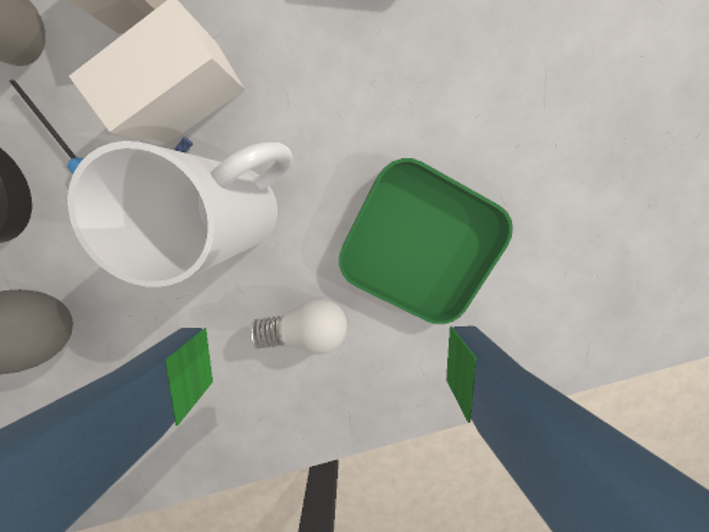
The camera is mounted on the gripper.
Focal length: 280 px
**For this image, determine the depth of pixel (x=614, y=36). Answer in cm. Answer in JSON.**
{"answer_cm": 20.8}

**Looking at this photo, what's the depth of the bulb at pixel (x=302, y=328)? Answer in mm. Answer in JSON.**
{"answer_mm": 221}

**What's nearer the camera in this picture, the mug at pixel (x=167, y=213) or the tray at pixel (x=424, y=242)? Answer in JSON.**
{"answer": "mug"}

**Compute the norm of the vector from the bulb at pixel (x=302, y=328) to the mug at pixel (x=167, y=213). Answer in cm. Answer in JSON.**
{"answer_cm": 12.5}

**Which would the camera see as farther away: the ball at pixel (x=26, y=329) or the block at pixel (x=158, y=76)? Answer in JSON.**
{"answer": "ball"}

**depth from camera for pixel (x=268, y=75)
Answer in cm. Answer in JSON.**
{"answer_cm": 21.8}

